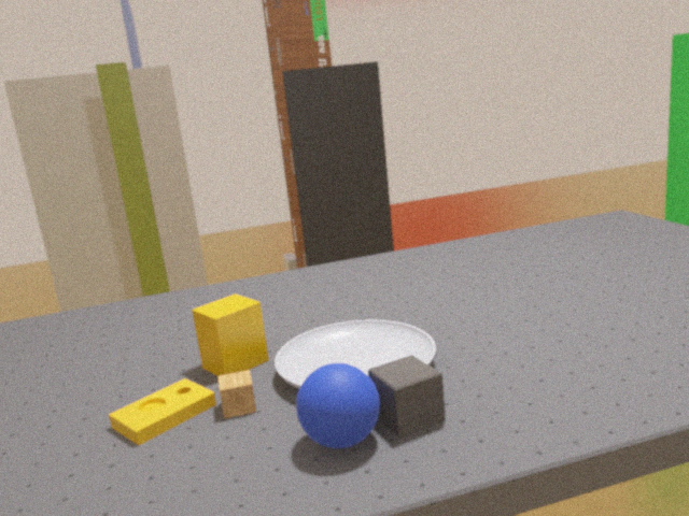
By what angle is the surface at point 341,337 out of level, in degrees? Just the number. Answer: 27
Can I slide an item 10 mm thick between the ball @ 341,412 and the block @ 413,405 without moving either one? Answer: No.
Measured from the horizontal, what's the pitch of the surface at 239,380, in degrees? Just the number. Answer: 1
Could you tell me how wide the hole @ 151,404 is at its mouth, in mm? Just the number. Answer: 21
